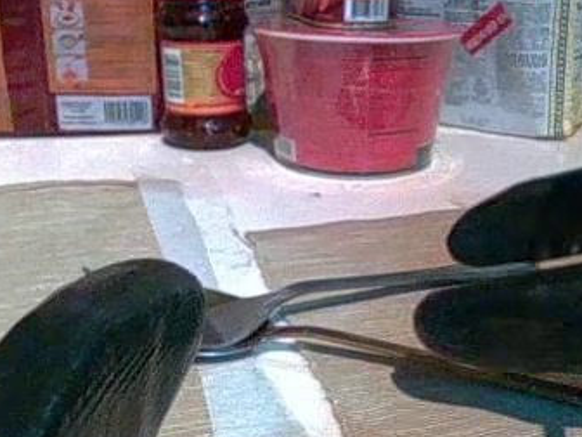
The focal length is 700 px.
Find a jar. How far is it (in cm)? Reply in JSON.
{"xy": [200, 16], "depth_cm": 43.1}
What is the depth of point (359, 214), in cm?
36.0
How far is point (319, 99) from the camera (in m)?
0.394
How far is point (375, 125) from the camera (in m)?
0.398
